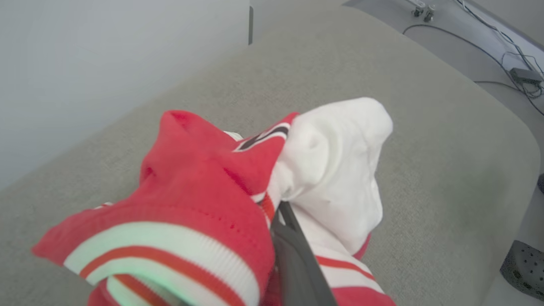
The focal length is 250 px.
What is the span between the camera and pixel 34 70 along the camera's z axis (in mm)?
333

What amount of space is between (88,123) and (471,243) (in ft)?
2.14

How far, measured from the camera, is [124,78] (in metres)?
0.45

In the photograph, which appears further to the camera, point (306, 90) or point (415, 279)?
point (306, 90)

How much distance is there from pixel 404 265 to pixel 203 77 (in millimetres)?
382

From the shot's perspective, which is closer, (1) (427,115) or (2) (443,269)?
(2) (443,269)

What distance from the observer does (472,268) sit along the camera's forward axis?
309mm

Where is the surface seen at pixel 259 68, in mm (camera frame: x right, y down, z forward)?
(-23, -146, 423)

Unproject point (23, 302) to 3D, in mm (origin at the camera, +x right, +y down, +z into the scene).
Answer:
(-248, 151, 221)

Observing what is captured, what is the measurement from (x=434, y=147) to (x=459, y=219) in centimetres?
10.8

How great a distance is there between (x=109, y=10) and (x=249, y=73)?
9.15 inches

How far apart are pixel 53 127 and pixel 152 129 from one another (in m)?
0.23

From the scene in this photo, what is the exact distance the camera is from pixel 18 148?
0.39 meters

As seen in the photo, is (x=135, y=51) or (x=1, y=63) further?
(x=135, y=51)

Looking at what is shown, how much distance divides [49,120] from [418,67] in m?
0.68

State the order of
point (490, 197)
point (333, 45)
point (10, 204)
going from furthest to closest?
point (333, 45) > point (490, 197) > point (10, 204)

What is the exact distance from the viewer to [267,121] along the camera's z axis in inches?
14.19

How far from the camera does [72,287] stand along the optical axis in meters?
0.23

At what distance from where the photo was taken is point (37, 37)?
30.9 centimetres

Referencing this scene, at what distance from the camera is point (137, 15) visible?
1.284 ft

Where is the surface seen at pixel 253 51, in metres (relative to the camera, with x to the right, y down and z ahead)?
(-0.035, -0.183, 0.441)

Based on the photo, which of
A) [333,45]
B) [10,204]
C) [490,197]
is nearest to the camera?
[10,204]

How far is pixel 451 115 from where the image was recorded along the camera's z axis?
426 mm
